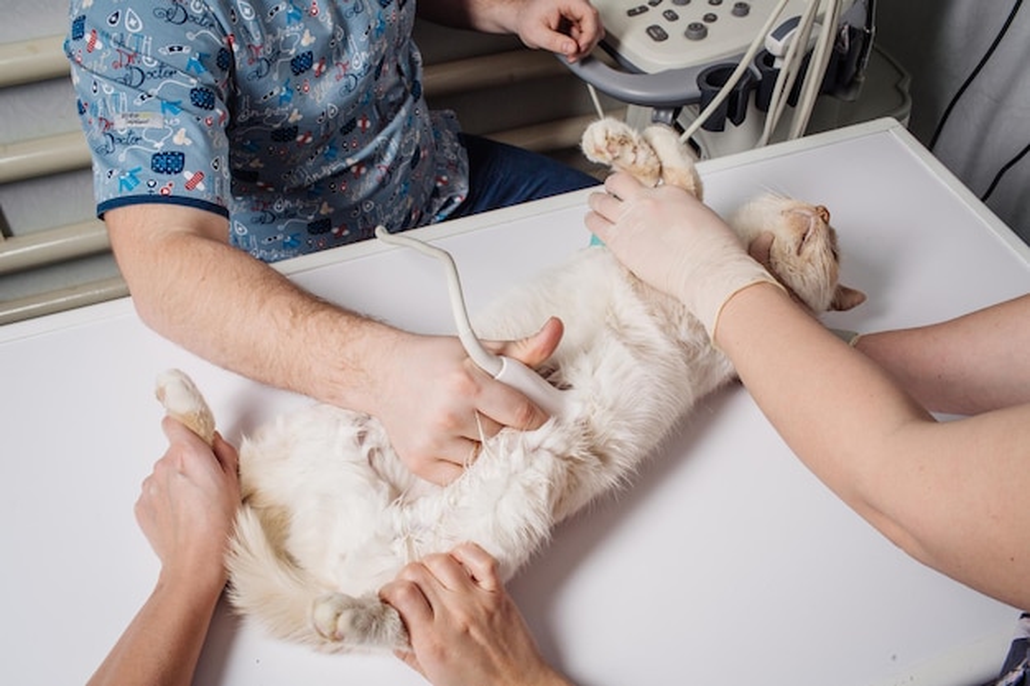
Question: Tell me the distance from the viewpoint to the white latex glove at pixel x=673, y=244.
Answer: approximately 88.7 cm

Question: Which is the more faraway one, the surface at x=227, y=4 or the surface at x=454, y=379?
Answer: the surface at x=227, y=4

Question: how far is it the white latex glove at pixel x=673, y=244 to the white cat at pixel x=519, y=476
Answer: approximately 22.8 cm

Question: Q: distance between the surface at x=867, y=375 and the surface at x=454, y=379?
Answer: approximately 28.8 cm

